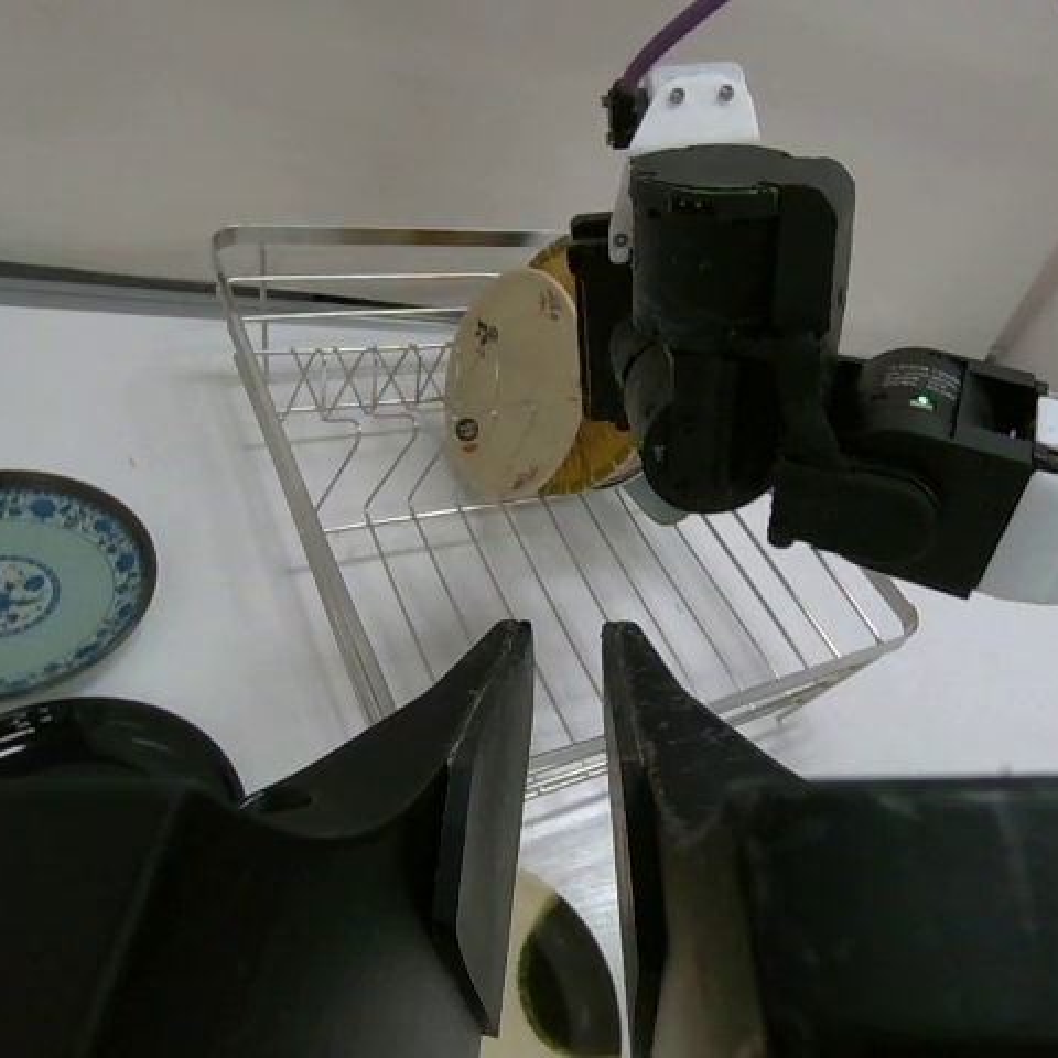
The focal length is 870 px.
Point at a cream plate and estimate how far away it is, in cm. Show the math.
Pixel: (514, 364)
Edges: (506, 274), (518, 497)
Size in the image = √((518 - 506)² + (497 - 274)²) = 223 px
Physical size ≈ 15.6 cm
Depth = focal length · physical size / size in the image = 870 · 15.6 / 223 = 60.9 cm
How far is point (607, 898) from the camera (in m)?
0.438
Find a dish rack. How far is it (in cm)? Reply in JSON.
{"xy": [759, 627], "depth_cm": 60.1}
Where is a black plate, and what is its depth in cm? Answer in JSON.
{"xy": [69, 737], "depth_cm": 39.6}
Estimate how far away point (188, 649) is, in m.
0.461
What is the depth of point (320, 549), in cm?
45.9
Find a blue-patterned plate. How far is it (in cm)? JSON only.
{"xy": [20, 571], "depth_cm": 45.6}
